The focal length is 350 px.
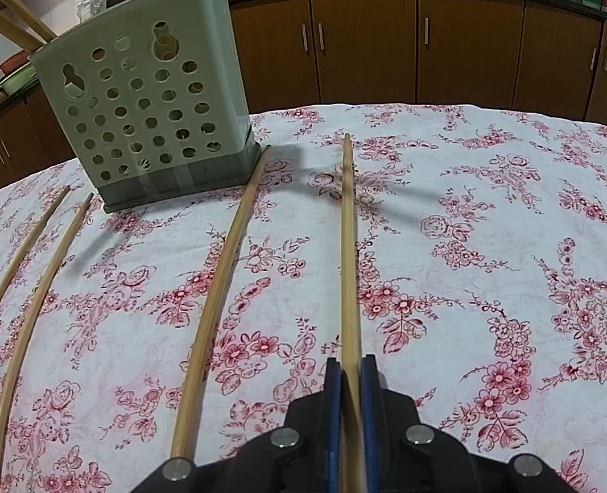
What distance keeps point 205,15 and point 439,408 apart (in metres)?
0.21

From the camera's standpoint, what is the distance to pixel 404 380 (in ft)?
0.39

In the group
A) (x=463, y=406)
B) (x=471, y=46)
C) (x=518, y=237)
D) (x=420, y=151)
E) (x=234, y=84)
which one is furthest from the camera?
(x=471, y=46)

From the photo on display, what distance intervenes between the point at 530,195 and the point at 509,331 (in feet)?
0.37

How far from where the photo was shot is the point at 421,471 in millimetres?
60

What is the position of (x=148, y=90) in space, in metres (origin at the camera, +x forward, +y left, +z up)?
(0.182, 0.095, 0.096)

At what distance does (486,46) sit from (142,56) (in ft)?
4.33

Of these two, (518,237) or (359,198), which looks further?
(359,198)

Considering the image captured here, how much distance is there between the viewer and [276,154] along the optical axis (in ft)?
0.84

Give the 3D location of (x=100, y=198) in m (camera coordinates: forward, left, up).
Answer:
(0.263, 0.175, 0.045)

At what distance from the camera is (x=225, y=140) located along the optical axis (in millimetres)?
213

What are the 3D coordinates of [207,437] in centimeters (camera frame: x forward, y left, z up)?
(11.4, 3.8, -7.0)

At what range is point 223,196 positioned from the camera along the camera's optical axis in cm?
22.8

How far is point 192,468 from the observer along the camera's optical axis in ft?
0.20

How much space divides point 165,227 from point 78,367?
0.10 m

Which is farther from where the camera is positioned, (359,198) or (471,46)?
(471,46)

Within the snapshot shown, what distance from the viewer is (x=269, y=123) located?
0.990 ft

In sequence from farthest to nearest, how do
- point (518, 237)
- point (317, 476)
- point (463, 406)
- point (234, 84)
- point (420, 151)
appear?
point (420, 151), point (234, 84), point (518, 237), point (463, 406), point (317, 476)

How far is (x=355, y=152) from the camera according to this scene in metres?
0.24

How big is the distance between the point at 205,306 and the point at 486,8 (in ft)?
4.49

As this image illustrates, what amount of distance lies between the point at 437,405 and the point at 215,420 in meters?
0.08

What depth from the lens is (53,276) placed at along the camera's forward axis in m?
0.20

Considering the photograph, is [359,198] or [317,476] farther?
[359,198]
